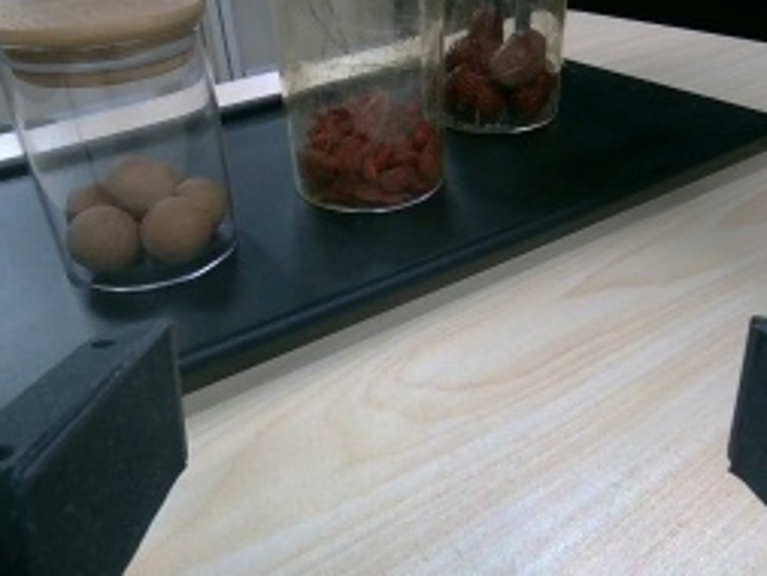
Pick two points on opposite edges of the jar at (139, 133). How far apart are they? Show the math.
Actual size ≈ 5.9 cm
Opposite edges: (27, 148), (219, 123)
Size in the image = √((219 − 27)² + (148 − 123)²) = 194 px
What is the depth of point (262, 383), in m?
0.20
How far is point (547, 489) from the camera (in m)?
0.16
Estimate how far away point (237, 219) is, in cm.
26.8
